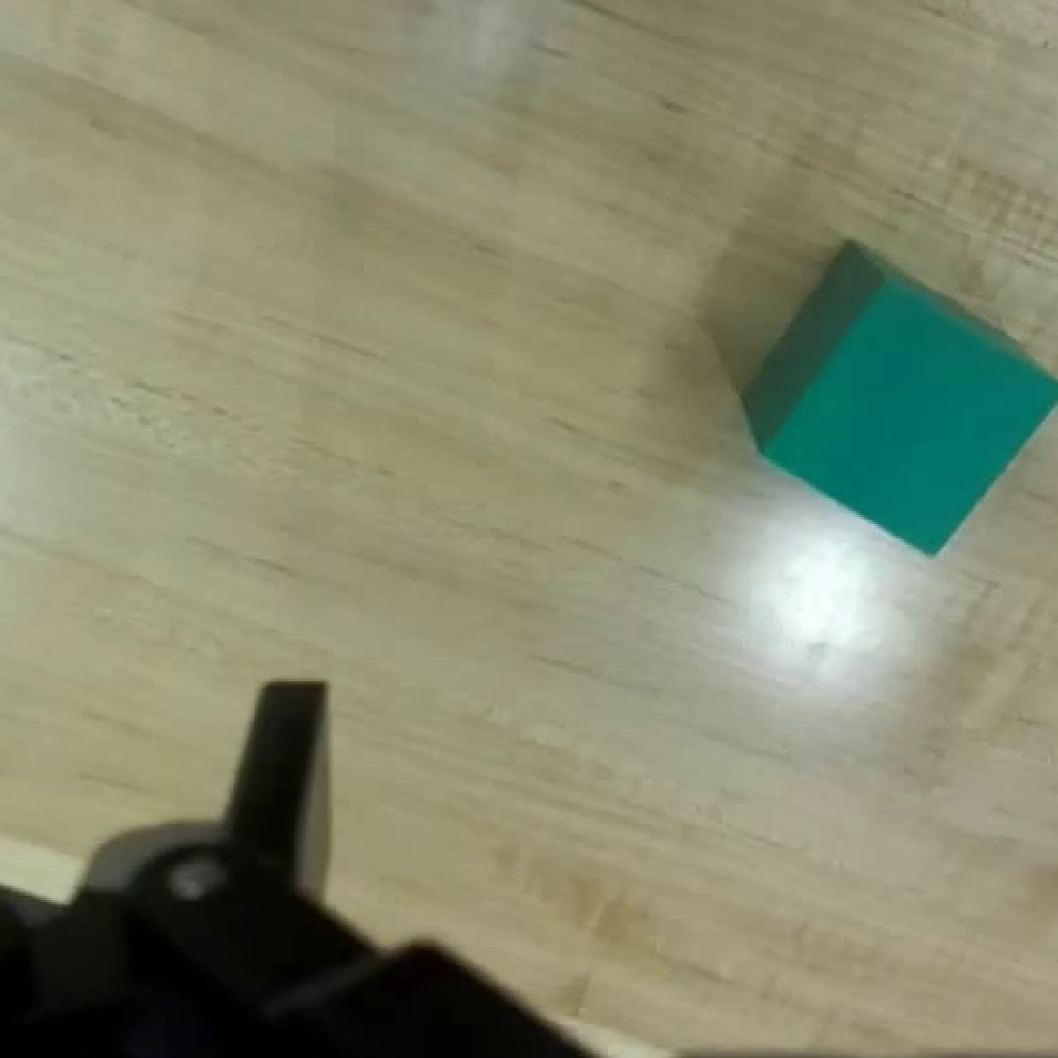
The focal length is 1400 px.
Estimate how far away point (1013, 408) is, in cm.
28.1
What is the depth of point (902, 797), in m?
0.378
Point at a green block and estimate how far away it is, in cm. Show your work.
Position in the image: (910, 408)
Edge pixels: (832, 498), (958, 308)
Size in the image = √((958 - 832)² + (498 - 308)²) = 228 px
Real size ≈ 4.5 cm
Depth = focal length · real size / size in the image = 1400 · 4.5 / 228 = 27.6 cm
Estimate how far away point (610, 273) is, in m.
0.320
